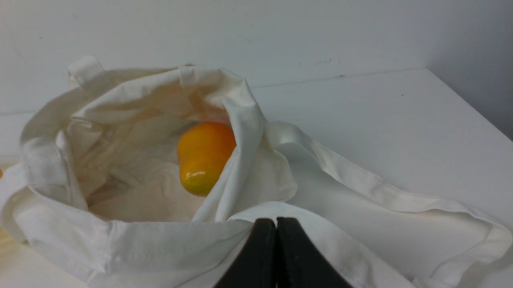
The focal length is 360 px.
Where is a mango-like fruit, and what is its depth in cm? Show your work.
Pixel: (204, 155)
Edges: (184, 187), (218, 122)
Size in the image = √((218 - 184)² + (187 - 122)²) = 73 px
Physical size ≈ 7.6 cm
Depth = focal length × physical size / size in the image = 360 × 7.6 / 73 = 37.5 cm
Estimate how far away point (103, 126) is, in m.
0.362
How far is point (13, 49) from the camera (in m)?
0.488
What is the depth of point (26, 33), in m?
0.478
